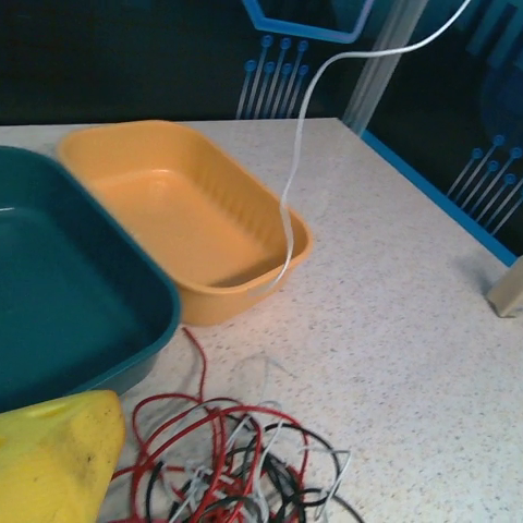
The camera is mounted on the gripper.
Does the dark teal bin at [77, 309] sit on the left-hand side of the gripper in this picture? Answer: Yes
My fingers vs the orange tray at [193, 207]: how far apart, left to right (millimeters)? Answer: Left: 161 millimeters
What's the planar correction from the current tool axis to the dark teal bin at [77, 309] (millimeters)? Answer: Left: 209 millimeters, then down: 120 millimeters
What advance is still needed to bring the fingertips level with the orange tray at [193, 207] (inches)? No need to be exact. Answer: 15 inches
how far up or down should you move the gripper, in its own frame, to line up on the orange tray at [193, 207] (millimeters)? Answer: Down: 94 millimeters
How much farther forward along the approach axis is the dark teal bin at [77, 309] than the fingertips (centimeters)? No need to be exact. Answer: 22 centimeters
